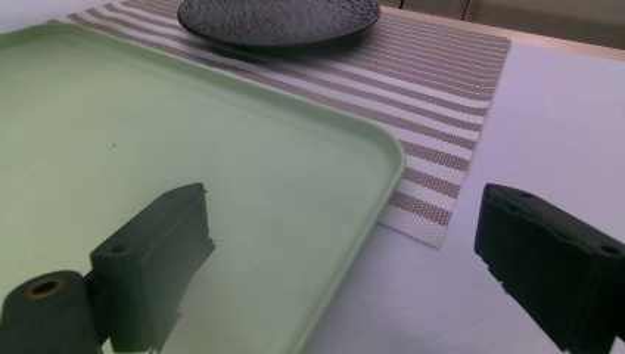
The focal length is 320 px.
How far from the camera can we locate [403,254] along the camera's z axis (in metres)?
0.154

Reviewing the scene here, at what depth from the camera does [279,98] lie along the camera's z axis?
22.9 cm

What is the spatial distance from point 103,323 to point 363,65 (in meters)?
0.267

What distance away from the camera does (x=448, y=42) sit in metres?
0.318

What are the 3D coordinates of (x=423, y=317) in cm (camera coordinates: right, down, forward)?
(4.7, 5.9, 13.3)

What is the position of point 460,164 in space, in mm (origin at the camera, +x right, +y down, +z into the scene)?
(91, -7, 196)

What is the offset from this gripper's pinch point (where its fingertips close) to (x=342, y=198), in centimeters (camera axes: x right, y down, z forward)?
(0.8, 0.5, 6.1)

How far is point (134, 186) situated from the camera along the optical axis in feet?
0.582

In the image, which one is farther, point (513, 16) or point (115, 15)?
point (513, 16)

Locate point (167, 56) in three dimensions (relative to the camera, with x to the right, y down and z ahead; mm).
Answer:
(-121, -101, 268)

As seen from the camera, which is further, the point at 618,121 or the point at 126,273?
the point at 618,121

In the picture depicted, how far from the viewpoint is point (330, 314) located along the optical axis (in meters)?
0.134

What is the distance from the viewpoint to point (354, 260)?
141 mm

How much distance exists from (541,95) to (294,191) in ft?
0.720

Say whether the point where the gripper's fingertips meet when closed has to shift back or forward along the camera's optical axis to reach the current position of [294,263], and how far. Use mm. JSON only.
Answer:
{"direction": "forward", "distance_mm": 35}

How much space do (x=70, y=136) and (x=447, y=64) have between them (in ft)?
0.980

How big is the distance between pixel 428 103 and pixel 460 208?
3.89 inches

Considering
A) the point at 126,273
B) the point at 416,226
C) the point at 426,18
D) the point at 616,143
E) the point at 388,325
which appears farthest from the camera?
the point at 426,18

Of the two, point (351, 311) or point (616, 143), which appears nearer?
point (351, 311)

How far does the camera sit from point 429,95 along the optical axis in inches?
9.81

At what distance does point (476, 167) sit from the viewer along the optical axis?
196 millimetres

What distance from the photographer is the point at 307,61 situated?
0.285 m

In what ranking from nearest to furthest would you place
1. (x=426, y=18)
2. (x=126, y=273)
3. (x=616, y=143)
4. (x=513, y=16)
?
1. (x=126, y=273)
2. (x=616, y=143)
3. (x=426, y=18)
4. (x=513, y=16)

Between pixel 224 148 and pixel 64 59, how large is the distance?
0.206 m

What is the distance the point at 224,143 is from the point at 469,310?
16.0 centimetres

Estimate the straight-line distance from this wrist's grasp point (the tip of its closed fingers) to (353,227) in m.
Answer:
0.053

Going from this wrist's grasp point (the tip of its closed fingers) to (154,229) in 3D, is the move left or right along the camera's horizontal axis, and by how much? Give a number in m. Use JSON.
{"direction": "left", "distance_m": 0.043}
